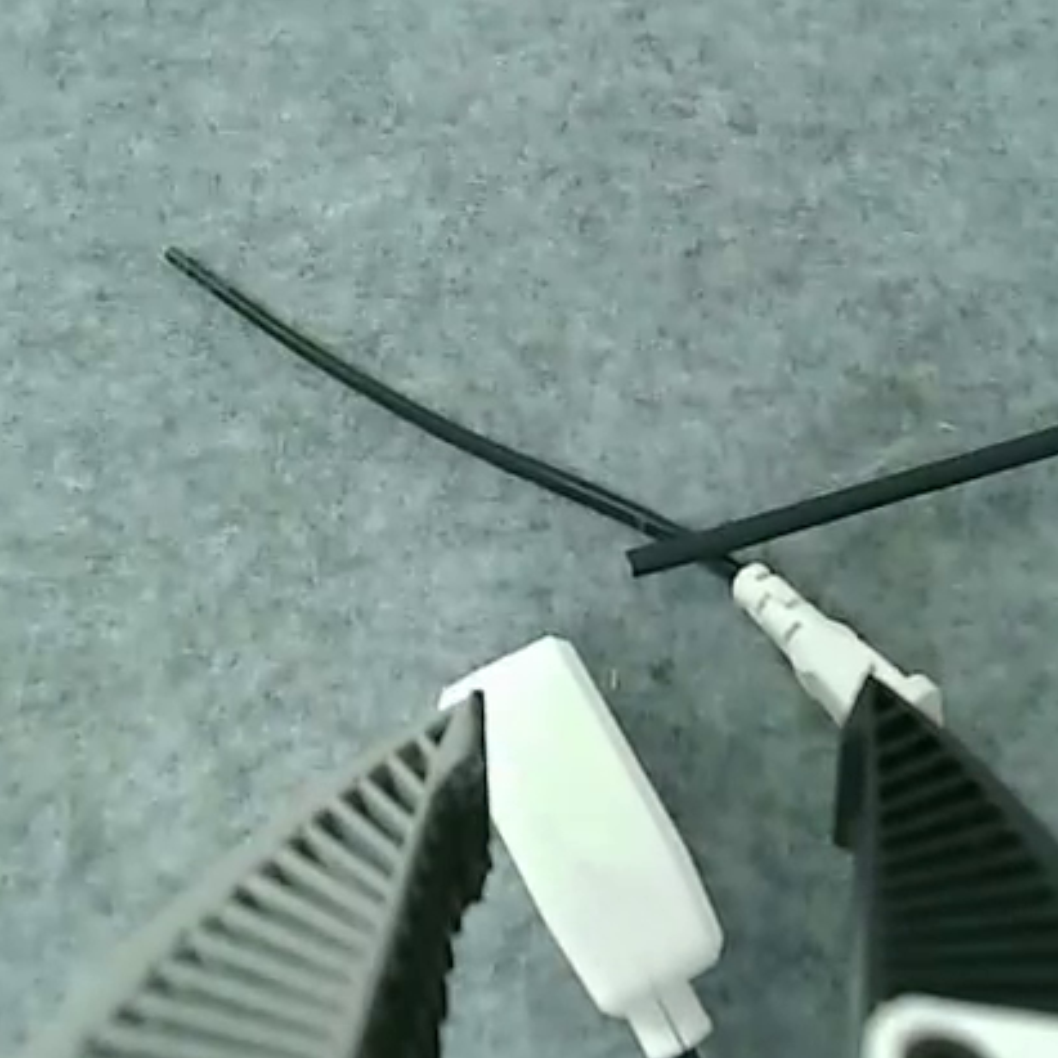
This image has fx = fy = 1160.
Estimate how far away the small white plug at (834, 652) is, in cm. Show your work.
Actual size ~ 1.2 cm
Endpoints: (808, 691), (850, 630)
Size in the image = sqrt((850 - 808)**2 + (691 - 630)**2) = 74 px
Distance from the camera = focal length * actual size / size in the image = 1160 * 1.2 / 74 = 18.8 cm
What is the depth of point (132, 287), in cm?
23.0
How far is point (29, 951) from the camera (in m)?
0.176
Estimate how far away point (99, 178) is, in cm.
24.3
